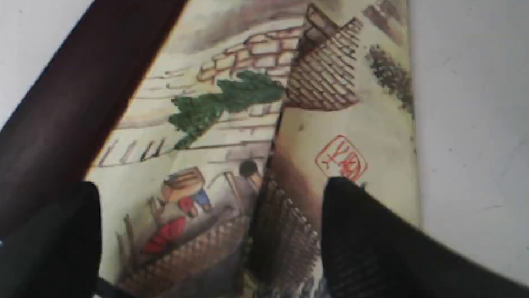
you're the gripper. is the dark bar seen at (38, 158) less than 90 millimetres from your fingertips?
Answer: Yes.
